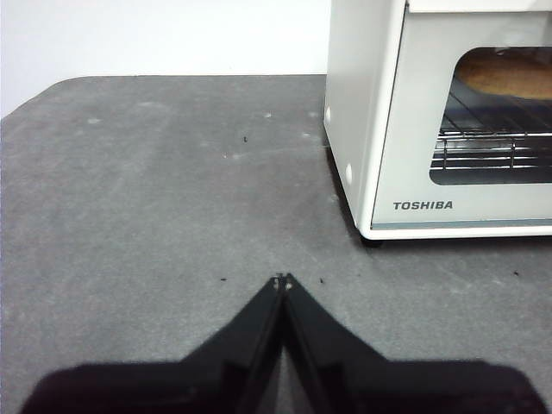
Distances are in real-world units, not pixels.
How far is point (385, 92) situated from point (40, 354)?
25.3cm

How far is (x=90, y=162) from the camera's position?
427 mm

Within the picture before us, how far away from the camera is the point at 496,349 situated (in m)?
0.234

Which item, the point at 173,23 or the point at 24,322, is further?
the point at 173,23

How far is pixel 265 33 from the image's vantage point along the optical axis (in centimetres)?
66.0

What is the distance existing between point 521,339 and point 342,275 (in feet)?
0.379

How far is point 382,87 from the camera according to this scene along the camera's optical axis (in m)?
0.222

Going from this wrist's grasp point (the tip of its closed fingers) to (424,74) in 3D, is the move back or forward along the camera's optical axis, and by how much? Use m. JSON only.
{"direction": "forward", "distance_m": 0.092}

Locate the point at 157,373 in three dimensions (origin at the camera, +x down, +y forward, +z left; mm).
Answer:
(23, 55, 18)

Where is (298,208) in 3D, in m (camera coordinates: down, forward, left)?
(0.001, 0.355, -0.015)

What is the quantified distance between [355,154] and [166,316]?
0.561 feet

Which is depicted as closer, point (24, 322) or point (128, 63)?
point (24, 322)

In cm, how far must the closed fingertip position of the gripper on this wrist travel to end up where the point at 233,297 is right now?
15.3

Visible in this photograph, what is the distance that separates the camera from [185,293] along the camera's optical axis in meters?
0.273

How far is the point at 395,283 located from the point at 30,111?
0.550 m

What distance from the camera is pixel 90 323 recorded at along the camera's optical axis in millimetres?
252

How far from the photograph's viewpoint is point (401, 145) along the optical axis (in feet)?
0.789

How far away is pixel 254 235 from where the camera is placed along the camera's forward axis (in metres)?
0.324

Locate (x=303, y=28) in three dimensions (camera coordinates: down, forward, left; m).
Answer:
(-0.300, 0.659, -0.035)

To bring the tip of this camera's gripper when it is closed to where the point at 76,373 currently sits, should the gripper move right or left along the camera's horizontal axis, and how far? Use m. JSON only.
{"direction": "left", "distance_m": 0.030}

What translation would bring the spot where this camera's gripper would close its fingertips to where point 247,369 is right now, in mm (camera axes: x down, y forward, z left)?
(0, -51, 7)

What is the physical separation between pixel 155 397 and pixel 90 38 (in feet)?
2.418

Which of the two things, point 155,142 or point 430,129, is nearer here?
point 430,129

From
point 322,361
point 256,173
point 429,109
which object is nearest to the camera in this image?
point 322,361

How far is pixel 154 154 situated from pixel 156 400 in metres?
0.420

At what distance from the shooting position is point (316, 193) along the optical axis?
0.374 m

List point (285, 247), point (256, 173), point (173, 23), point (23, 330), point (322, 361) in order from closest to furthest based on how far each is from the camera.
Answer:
point (322, 361), point (23, 330), point (285, 247), point (256, 173), point (173, 23)
